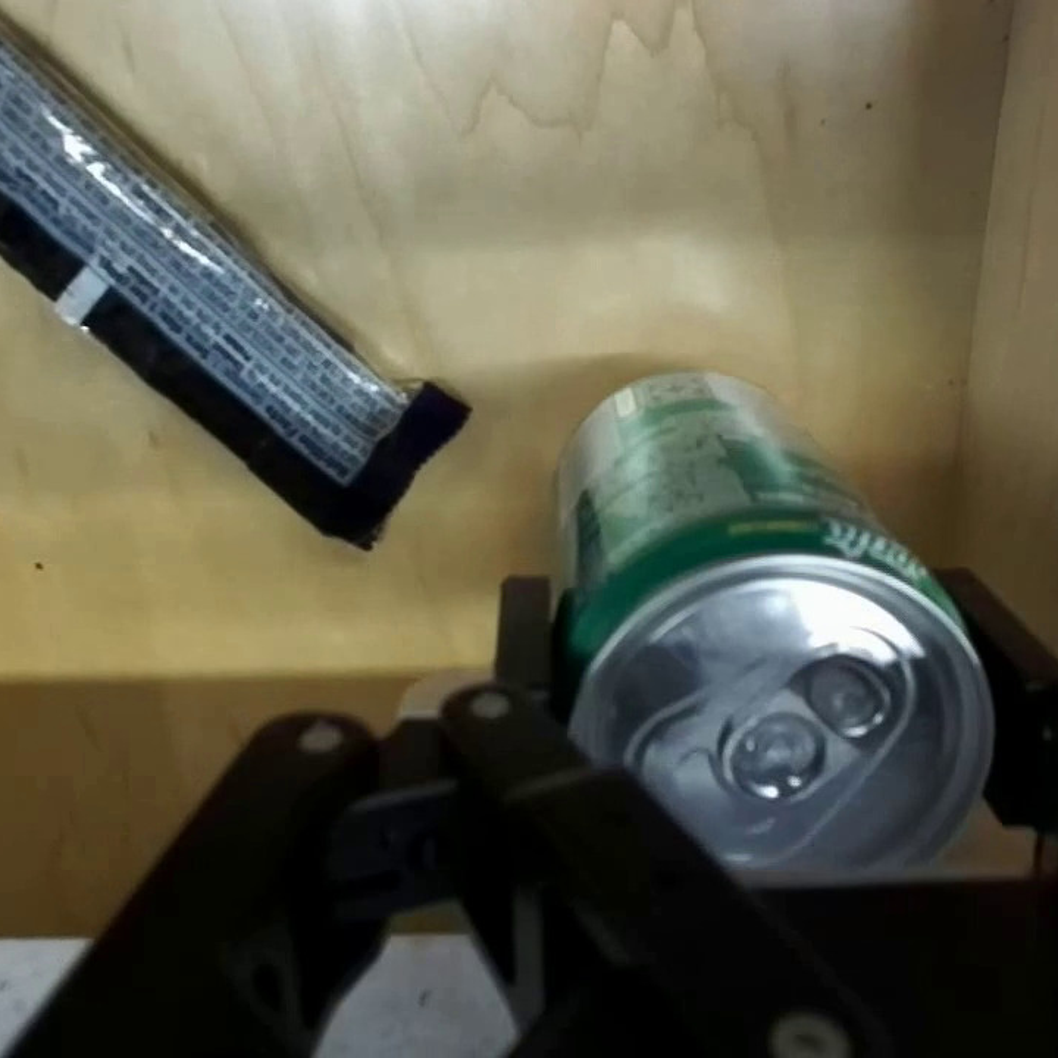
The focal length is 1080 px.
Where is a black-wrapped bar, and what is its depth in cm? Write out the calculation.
Position in the image: (134, 279)
Edges: (39, 289), (153, 152)
Span in pixels = sqrt((153 - 39)**2 + (289 - 152)**2) = 178 px
Real span ~ 3.7 cm
Depth = focal length * real span / span in pixels = 1080 * 3.7 / 178 = 22.4 cm
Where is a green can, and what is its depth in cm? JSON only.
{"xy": [686, 454], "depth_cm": 16.7}
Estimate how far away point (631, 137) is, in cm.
23.1
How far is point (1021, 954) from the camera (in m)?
0.088
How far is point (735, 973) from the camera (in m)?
0.076
